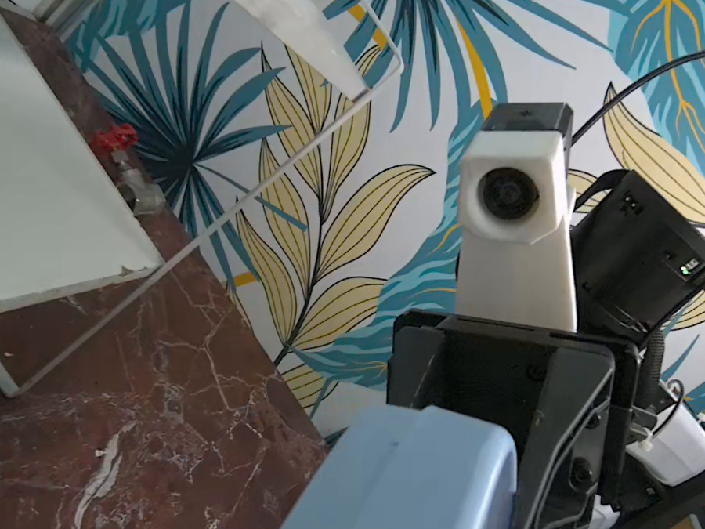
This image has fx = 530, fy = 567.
<question>does the surface at (316, 384) sit further than 100 centimetres away from the lens</question>
<answer>no</answer>
<question>Kindly provide the distance between the surface at (656, 150) and the surface at (19, 517). (Unit: centimetres) No need to be exact.</question>
<answer>75 centimetres</answer>
<question>Distance of the surface at (270, 150) from the lens? (Unit: centimetres) No need to be exact.</question>
<answer>79 centimetres</answer>
<question>Could you check which is nearer to the camera, the surface at (485, 23) or the surface at (19, 517)?</question>
<answer>the surface at (19, 517)</answer>
<question>Distance of the surface at (379, 27) from camera < 50 centimetres?</question>
<answer>no</answer>
